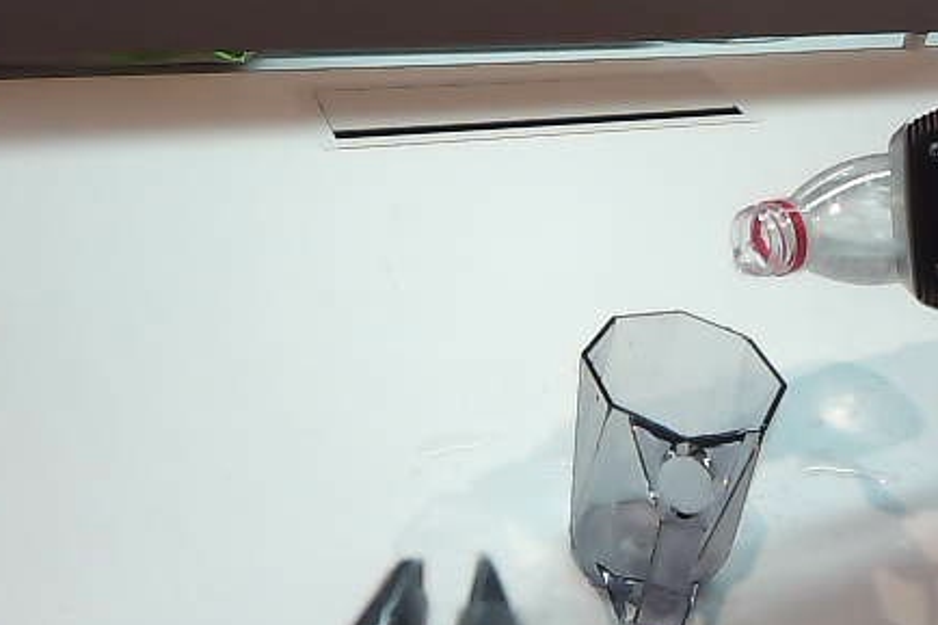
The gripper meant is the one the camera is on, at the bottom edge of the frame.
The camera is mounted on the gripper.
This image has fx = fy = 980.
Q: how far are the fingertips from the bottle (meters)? Looks like 0.342 m.
